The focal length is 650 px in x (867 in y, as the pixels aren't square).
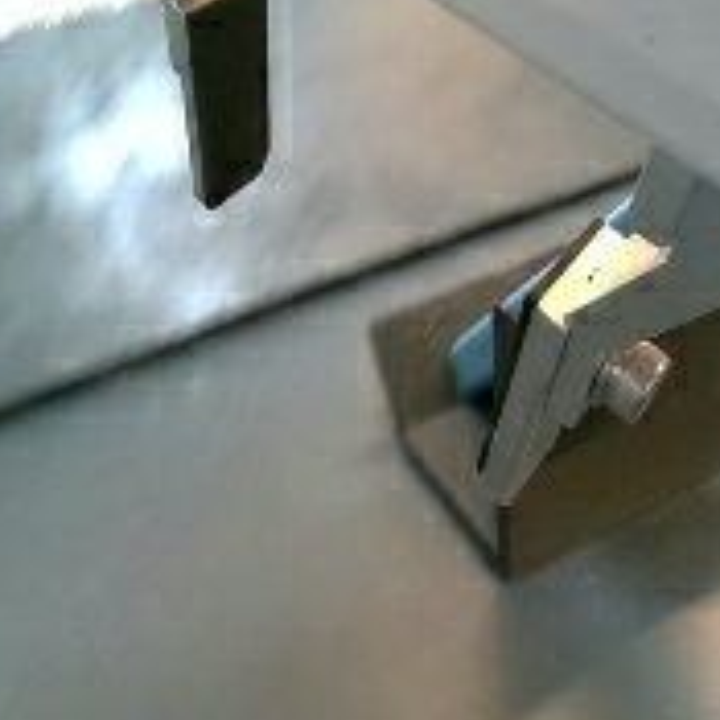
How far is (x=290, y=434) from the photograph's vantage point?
0.305 m

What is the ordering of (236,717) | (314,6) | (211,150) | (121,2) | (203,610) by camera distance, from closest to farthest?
(211,150), (236,717), (203,610), (121,2), (314,6)

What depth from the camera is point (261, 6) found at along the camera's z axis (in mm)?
146

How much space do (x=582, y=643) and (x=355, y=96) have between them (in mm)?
337

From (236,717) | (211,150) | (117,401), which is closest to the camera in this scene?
(211,150)

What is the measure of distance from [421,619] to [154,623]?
96 millimetres

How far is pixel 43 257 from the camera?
381 millimetres

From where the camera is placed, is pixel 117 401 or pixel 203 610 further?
pixel 117 401

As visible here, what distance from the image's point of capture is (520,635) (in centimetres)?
20.2

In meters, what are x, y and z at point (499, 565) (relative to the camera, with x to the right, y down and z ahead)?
(0.048, 0.054, 0.224)

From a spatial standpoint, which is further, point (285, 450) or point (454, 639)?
point (285, 450)

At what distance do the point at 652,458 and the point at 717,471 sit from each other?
0.036 metres

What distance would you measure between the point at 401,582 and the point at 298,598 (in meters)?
0.037

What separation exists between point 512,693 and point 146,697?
4.56 inches

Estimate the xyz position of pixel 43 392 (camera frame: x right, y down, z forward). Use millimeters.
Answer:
(-184, 14, 361)

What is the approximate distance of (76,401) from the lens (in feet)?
1.188

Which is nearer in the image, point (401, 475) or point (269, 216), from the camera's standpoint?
point (401, 475)

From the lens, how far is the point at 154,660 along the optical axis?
0.696 ft

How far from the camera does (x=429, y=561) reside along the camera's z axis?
0.760 ft

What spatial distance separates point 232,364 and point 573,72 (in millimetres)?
311

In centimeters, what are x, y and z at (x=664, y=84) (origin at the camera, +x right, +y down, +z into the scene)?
(3.0, -2.0, 6.7)

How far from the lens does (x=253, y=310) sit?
0.399m

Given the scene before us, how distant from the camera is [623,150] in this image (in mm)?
493
